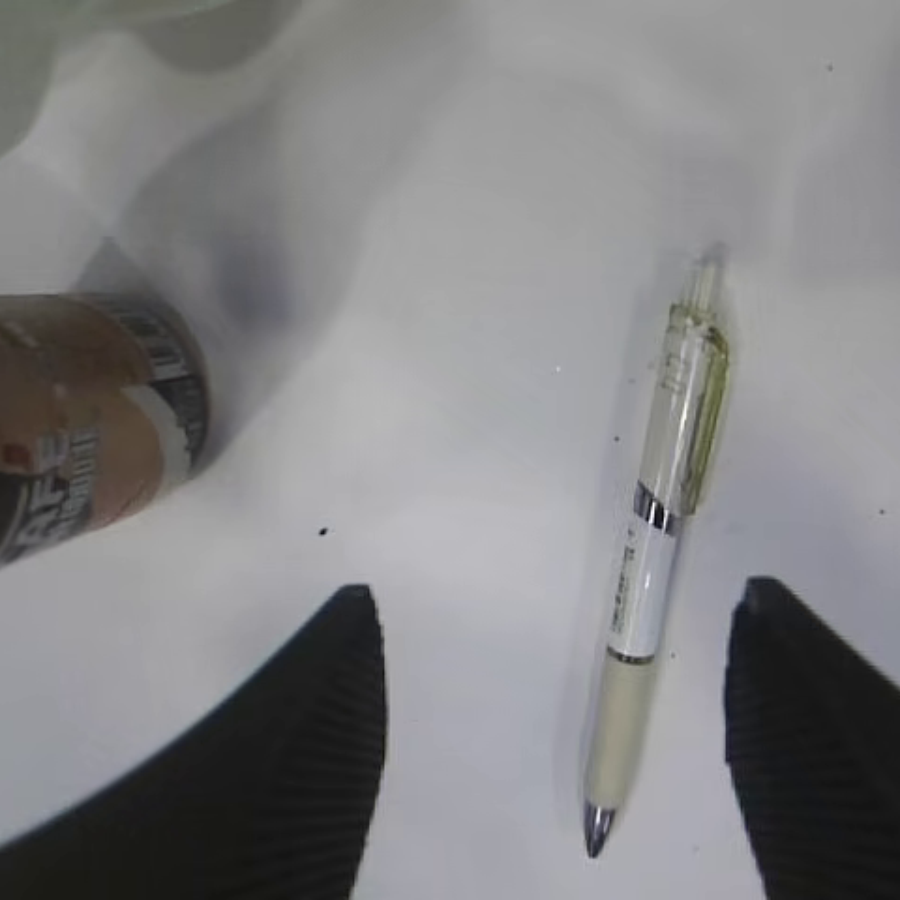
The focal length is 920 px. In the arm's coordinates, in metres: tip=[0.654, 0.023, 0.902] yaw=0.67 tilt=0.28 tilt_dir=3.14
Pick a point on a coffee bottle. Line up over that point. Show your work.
Coffee bottle: pixel (66, 450)
Spot straight below the gripper: (636, 412)
Error right in the picture: about -0.108 m
Error up in the picture: about 0.001 m
Picture right, in the arm's axes = (cos(yaw), sin(yaw)) = (cos(0.67), sin(0.67)) = (0.784, 0.621)
Picture up, in the arm's axes = (-sin(yaw), cos(yaw)) = (-0.621, 0.784)
Move = error right * picture right + error up * picture up = -0.108 * (0.784, 0.621) + 0.001 * (-0.621, 0.784) = (-0.085, -0.066) m
Target = tip + move = (0.654, 0.023) + (-0.085, -0.066) = (0.569, -0.043) m
Length of the move = sqrt((-0.085)^2 + (-0.066)^2) = 0.108 m
Lined up before moving (within 0.02 m)? 0.108 >= 0.02, so no
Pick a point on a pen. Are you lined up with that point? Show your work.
Pen: pixel (664, 537)
Spot straight below the gripper: (636, 412)
Error right in the picture: about 0.009 m
Error up in the picture: about -0.026 m
Picture right, in the arm's axes = (cos(yaw), sin(yaw)) = (cos(0.67), sin(0.67)) = (0.784, 0.621)
Picture up, in the arm's axes = (-sin(yaw), cos(yaw)) = (-0.621, 0.784)
Move = error right * picture right + error up * picture up = 0.009 * (0.784, 0.621) + (-0.026) * (-0.621, 0.784) = (0.023, -0.015) m
Target = tip + move = (0.654, 0.023) + (0.023, -0.015) = (0.677, 0.008) m
Length of the move = sqrt(0.023^2 + (-0.015)^2) = 0.027 m
Lined up (within 0.02 m)? 0.027 >= 0.02, so no
